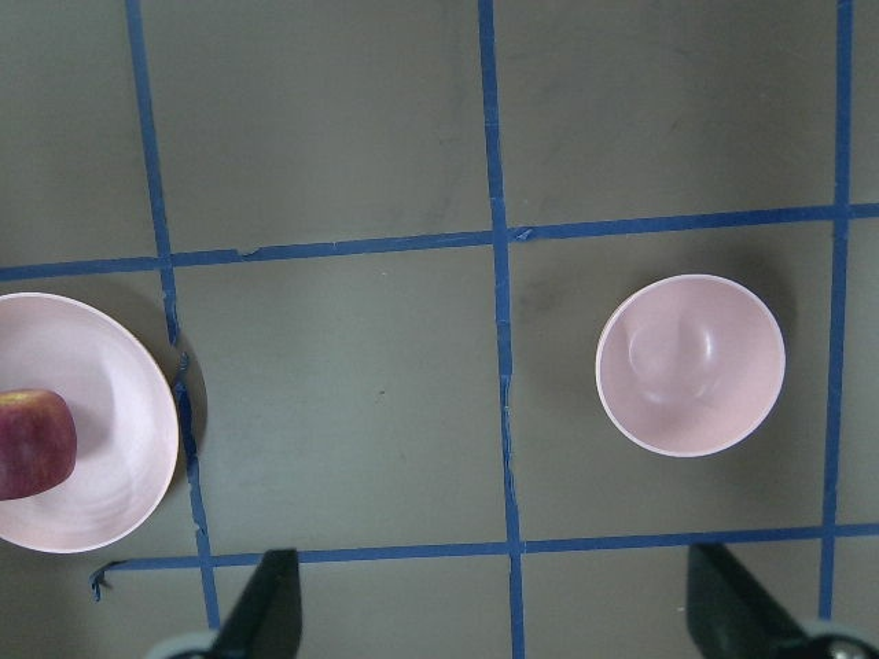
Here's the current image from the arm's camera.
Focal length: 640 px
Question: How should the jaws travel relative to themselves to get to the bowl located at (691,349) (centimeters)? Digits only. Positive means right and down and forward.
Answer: 16.0, -1.5, 29.2

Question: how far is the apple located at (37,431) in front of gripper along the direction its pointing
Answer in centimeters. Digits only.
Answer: 25.4

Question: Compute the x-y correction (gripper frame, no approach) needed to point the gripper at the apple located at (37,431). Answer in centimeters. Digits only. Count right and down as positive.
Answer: -28.1, 3.5

